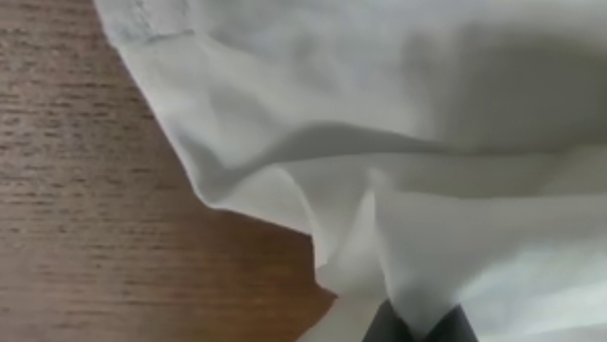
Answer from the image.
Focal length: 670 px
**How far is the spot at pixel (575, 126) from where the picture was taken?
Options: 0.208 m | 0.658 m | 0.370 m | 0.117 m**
0.117 m

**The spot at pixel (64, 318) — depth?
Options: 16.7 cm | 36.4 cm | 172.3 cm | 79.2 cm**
16.7 cm

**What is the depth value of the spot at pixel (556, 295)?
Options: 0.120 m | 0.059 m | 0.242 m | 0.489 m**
0.120 m

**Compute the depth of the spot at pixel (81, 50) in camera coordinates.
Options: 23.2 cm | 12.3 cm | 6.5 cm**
12.3 cm

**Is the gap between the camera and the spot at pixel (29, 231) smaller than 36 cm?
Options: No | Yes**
Yes

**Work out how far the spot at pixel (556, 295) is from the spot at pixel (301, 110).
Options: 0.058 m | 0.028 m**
0.058 m

